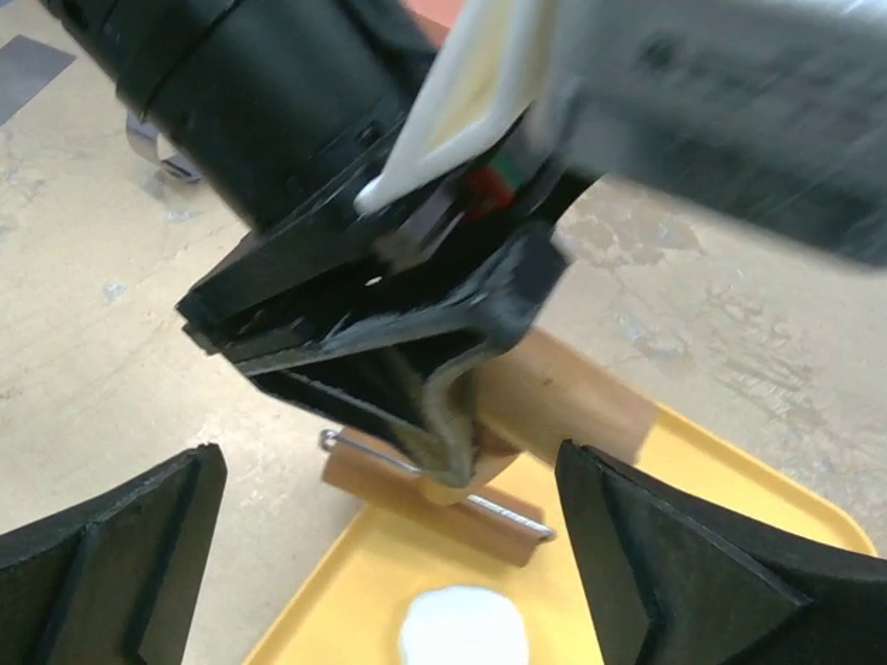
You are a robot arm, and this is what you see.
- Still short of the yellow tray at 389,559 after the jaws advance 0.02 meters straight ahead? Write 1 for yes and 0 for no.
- 1
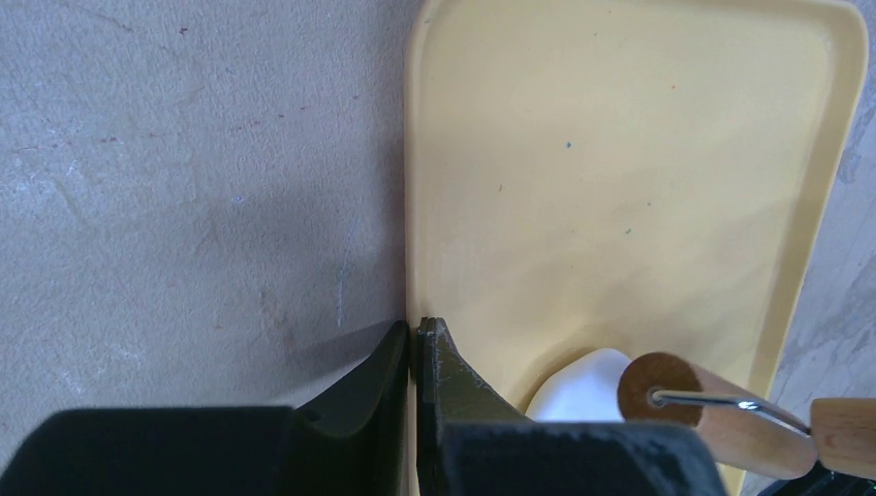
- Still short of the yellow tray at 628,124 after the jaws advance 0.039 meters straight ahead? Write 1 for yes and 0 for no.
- 1
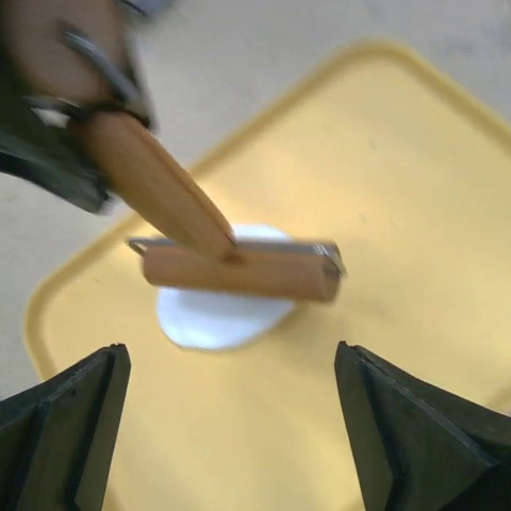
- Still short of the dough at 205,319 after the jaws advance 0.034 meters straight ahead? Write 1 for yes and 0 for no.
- 1
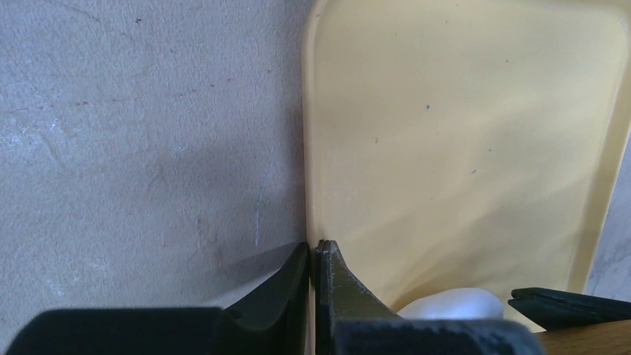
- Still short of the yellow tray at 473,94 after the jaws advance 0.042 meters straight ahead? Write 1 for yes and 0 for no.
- 1
